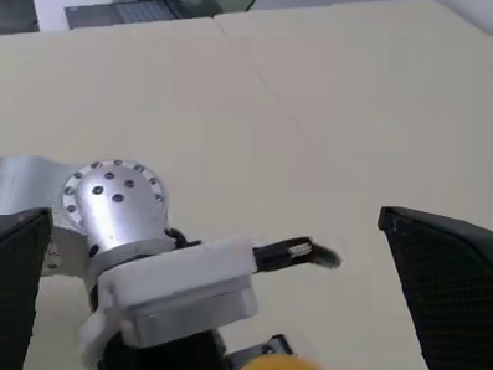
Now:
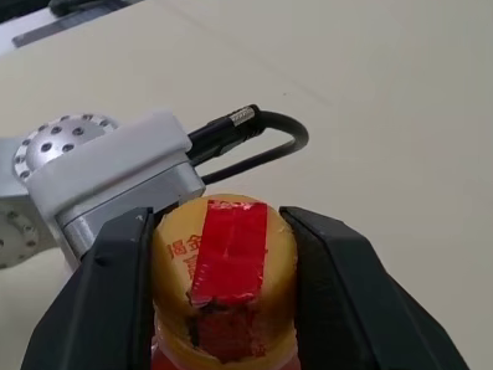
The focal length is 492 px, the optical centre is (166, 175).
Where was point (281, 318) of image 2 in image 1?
out of view
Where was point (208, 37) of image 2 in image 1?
[255, 77]
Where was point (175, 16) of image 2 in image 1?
[229, 45]
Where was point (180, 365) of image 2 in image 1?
out of view
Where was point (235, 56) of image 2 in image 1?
[276, 106]
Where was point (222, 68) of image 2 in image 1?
[261, 115]
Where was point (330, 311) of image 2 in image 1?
on the gripper
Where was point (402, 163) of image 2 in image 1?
hidden
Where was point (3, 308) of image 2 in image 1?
out of view
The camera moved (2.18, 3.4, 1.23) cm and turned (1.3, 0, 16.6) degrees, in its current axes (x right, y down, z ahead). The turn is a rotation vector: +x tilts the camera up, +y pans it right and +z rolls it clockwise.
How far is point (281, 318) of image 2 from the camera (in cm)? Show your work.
In image 1: out of view, so can't triangulate
Depth ≈ 8.6 cm
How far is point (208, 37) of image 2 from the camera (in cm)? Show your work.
In image 1: (255, 77)
Lens distortion: small
Corrected for the turn = (255, 77) rotated by (-1.3, 0, -16.6) degrees = (225, 67)
Parallax in y = 67 − 37 = 30 px
Pixels from centre = 67 − 175 = -108 px
Depth = (focal length × move down − pixels from centre × move ahead) ÷ parallax = (492 × 3.4 − (-108) × 1.23) ÷ 30 = (1672.8 − (-132.84)) ÷ 30 = 1805.64 ÷ 30 = 60.2 cm
